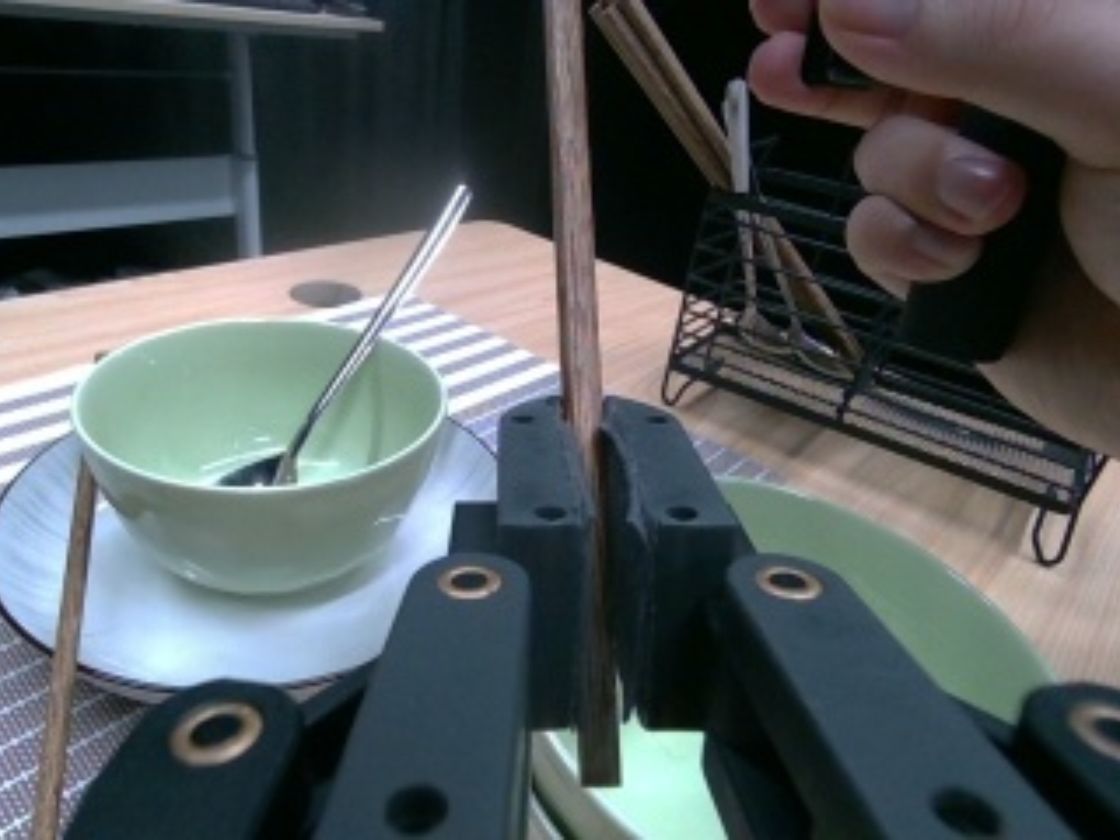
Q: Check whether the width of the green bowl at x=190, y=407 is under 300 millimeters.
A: yes
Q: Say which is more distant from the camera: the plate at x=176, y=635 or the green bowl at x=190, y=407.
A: green bowl
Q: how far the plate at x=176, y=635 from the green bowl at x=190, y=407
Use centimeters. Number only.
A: 8.9
